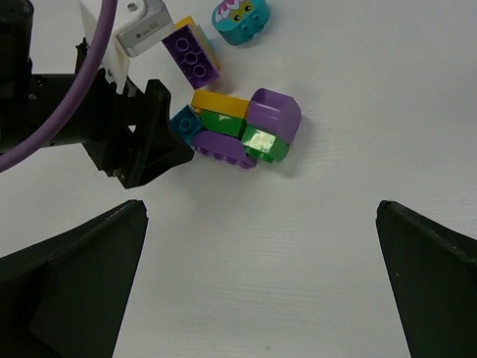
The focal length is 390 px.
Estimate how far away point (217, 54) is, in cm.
44.3
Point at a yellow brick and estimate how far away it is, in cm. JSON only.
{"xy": [230, 106], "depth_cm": 38.5}
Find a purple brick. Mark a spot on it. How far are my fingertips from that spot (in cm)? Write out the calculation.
Where the fingertips would meet: pixel (258, 208), depth ≈ 14.9 cm
Purple brick: pixel (182, 45), depth ≈ 39.3 cm
Ahead = object depth - fingertip depth = 39.3 - 14.9 = 24.4 cm
Right of the fingertips ≈ -7.8 cm
Down from the fingertips ≈ -13.2 cm
Distance = √(ahead² + right² + down²) = √(24.4² + (-7.8)² + (-13.2)²) = 28.8 cm
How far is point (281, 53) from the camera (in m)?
0.42
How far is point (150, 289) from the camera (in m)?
0.40
